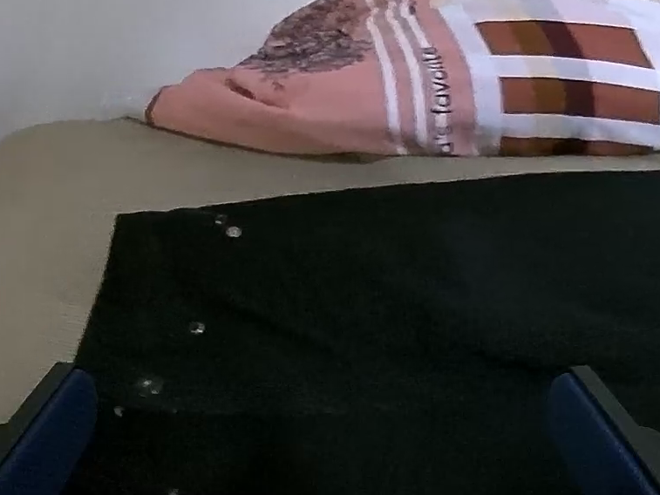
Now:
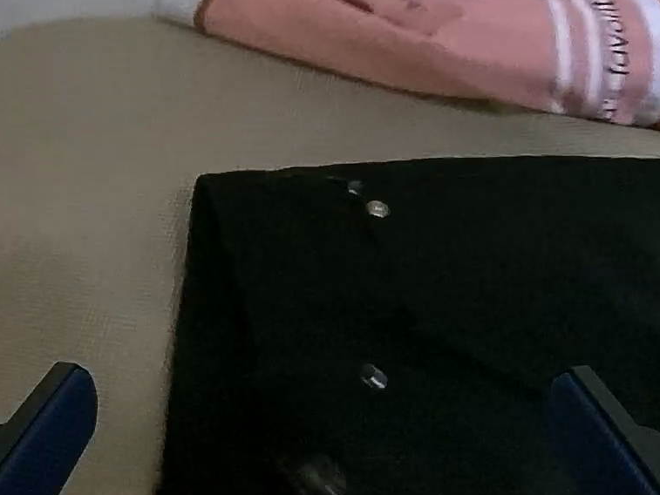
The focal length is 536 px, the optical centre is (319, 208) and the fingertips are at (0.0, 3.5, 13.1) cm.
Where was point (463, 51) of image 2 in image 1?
[311, 117]
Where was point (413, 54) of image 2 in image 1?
[278, 124]
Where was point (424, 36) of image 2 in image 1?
[284, 109]
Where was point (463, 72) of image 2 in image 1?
[315, 133]
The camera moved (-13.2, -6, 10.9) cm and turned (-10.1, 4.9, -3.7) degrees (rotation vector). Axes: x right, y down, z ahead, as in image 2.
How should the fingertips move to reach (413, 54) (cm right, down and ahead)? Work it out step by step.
Match in image 1: (278, 124)
Lens distortion: small
With the camera's turn undone = (278, 124) rotated by (10.1, -4.9, 3.7) degrees = (237, 18)
Parallax in x = 237 − 413 = -176 px
Pixels from centre = 237 − 319 = -82 px
Depth = (focal length × move right − pixels from centre × move ahead) / parallax = (536 × (-13.2) − (-82) × 10.9) / (-176) = (-7075.2 − (-893.8)) / (-176) = -6181.4 / (-176) = 35.1 cm
Right of the camera ≈ 6.5 cm
Down from the camera ≈ -10.6 cm
From the fingertips = (right, down, depth) − fingertips = (6.5, -10.6, 35.1) − (0.0, 3.5, 13.1) = (6.5, -14.1, 22.0) cm
Between the fingers? no
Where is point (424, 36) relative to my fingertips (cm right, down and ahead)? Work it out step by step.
Match in image 1: (284, 109)
Lens distortion: small
With the camera's turn undone = (284, 109) rotated by (10.1, -4.9, 3.7) degrees = (245, 2)
Parallax in x = 245 − 424 = -179 px
Pixels from centre = 245 − 319 = -74 px
Depth = (focal length × move right − pixels from centre × move ahead) / parallax = (536 × (-13.2) − (-74) × 10.9) / (-179) = (-7075.2 − (-806.6)) / (-179) = -6268.6 / (-179) = 35.0 cm
Right of the camera ≈ 7.2 cm
Down from the camera ≈ -11.9 cm
From the fingertips = (right, down, depth) − fingertips = (7.2, -11.9, 35.0) − (0.0, 3.5, 13.1) = (7.2, -15.4, 21.9) cm
Between the fingers? no
